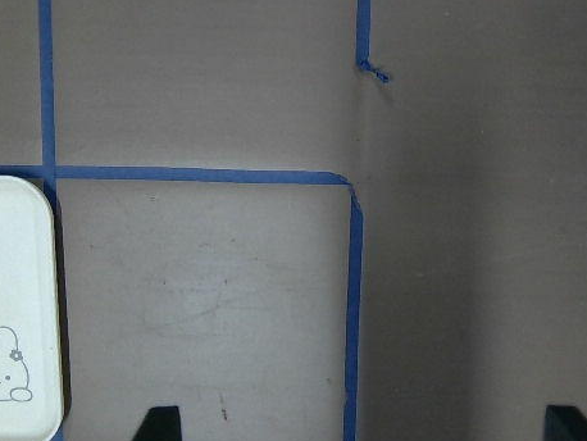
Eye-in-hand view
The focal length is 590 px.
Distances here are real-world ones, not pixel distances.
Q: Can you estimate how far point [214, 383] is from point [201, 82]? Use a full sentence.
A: A straight line from point [201, 82] to point [214, 383] would be 24.1 centimeters long.
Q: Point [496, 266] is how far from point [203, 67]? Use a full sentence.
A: The segment joining point [203, 67] and point [496, 266] has a length of 27.4 centimeters.
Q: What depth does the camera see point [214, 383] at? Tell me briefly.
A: The distance between the lens and point [214, 383] is 49.2 centimeters.
